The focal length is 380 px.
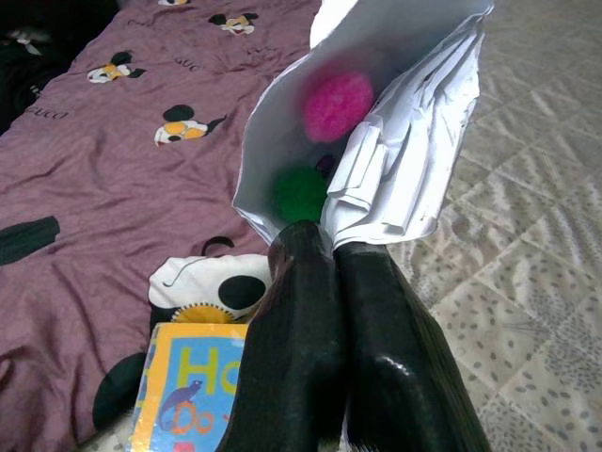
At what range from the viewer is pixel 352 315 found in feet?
0.214

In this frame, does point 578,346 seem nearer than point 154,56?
Yes

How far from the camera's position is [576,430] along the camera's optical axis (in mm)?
337

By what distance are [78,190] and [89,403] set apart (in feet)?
1.128

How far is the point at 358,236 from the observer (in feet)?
0.295

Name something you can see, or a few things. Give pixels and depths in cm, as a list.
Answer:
- paper (376, 122): 10.1 cm

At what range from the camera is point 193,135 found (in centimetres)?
66.2

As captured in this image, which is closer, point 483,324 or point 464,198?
point 483,324

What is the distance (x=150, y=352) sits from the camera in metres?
0.379

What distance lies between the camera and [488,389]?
1.197ft

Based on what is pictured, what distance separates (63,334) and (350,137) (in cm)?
37.6

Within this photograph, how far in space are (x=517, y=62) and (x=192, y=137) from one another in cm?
69.3

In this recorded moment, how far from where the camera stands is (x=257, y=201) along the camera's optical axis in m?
0.111

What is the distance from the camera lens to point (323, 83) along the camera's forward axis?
0.312ft

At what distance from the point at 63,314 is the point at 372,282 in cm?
40.1

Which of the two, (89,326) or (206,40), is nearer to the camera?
(89,326)

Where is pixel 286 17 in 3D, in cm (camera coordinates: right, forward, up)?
(-3.7, 99.2, 53.3)

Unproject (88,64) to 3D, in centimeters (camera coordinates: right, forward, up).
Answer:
(-48.5, 87.9, 36.5)
